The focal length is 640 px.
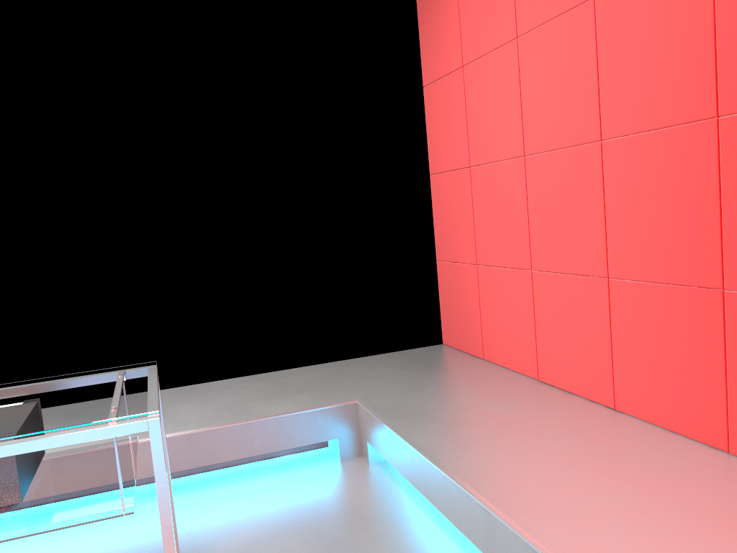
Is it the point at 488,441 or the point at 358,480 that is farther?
the point at 358,480

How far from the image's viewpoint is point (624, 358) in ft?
7.61

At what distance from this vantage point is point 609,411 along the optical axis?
2.39 meters

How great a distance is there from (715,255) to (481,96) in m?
1.50

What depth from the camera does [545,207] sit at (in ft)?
8.75

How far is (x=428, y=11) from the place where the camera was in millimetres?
3483

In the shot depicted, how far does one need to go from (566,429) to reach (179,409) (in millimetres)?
1700

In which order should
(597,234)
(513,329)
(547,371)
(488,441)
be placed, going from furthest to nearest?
(513,329) → (547,371) → (597,234) → (488,441)

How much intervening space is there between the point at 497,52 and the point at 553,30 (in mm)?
416

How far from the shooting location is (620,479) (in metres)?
1.82

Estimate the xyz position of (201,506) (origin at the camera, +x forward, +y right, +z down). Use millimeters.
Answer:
(2460, -645, 886)

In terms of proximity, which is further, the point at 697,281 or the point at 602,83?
the point at 602,83

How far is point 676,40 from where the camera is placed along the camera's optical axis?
1.93 m

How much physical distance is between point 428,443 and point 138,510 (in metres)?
1.18

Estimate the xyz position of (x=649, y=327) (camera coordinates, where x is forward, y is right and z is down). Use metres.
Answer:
(2.18, 0.96, 0.18)

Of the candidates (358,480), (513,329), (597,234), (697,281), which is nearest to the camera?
(697,281)

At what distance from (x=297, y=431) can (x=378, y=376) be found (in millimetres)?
603

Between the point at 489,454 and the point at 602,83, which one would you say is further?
the point at 602,83

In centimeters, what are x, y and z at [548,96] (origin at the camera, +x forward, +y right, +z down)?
(256, 72, -72)

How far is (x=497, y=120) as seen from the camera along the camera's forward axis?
9.66ft

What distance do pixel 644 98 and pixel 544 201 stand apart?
67cm

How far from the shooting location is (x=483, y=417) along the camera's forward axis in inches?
96.4

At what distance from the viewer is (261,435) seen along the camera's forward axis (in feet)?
8.77
